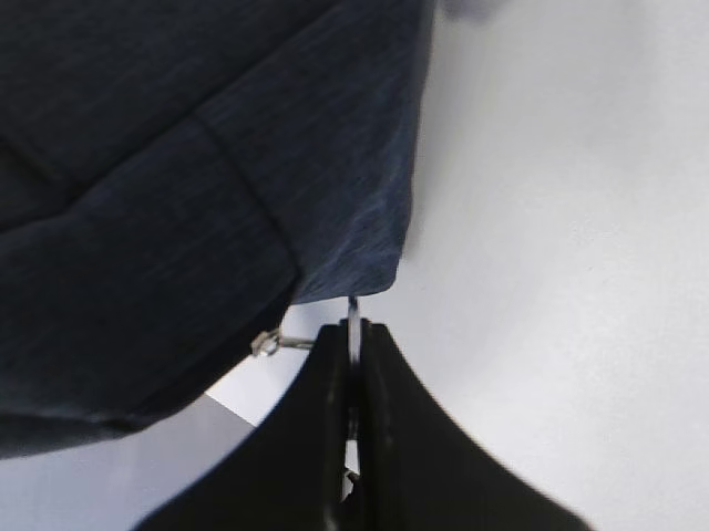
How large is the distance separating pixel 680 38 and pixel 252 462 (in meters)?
0.127

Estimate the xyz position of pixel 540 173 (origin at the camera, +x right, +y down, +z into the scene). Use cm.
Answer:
(5.5, -2.2, 16.5)

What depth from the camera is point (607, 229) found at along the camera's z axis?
0.160 m

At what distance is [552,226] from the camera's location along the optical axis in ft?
0.561

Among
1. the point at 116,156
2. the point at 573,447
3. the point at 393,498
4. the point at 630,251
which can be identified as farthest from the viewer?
the point at 573,447

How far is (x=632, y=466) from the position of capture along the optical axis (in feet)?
0.642

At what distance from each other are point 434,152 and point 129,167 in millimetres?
107

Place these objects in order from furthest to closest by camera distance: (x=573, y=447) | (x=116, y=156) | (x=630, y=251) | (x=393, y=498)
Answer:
(x=573, y=447)
(x=630, y=251)
(x=116, y=156)
(x=393, y=498)

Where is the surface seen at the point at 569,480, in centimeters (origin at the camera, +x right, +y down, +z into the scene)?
(8.7, 9.6, 22.3)

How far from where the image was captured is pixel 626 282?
0.164 meters

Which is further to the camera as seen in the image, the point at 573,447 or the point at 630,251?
the point at 573,447

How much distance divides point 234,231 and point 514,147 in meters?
0.092

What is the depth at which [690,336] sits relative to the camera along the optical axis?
0.515ft

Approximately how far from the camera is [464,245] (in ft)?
0.659

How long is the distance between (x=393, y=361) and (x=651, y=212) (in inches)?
3.70

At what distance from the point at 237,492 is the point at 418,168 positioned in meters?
0.151

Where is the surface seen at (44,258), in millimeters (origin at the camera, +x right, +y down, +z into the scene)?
(-59, 2, 103)

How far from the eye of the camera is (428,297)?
22.9 centimetres

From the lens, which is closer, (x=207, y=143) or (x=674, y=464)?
(x=207, y=143)

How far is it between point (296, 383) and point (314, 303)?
8.30 inches

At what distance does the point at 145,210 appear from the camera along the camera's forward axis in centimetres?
11.2

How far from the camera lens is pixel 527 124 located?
161mm

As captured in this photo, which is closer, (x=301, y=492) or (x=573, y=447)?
(x=301, y=492)
